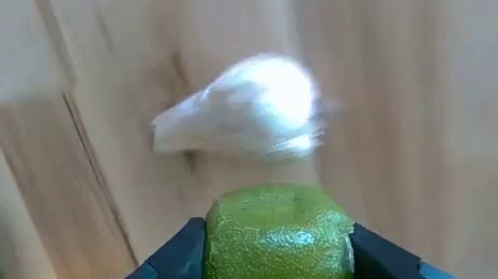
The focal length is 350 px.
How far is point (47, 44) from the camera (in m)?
0.135
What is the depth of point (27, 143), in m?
0.149
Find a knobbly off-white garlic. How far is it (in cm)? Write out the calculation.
Pixel: (247, 117)
Endpoints: (237, 63), (237, 154)
Apparent span = 154 - 63 = 91 px
Actual span ≈ 3.0 cm
Distance from the camera = focal length · actual span / apparent span = 350 · 3.0 / 91 = 11.5 cm
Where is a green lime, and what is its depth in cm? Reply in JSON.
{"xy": [278, 256], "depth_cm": 8.8}
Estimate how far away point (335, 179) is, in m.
0.150
